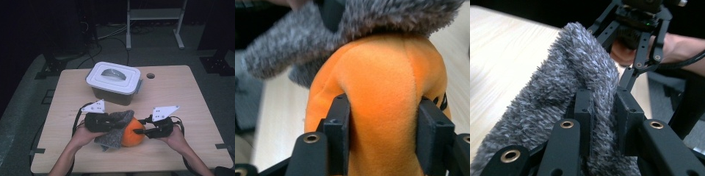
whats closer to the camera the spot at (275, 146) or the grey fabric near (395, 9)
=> grey fabric near (395, 9)
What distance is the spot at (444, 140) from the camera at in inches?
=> 2.5
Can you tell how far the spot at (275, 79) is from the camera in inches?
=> 12.5
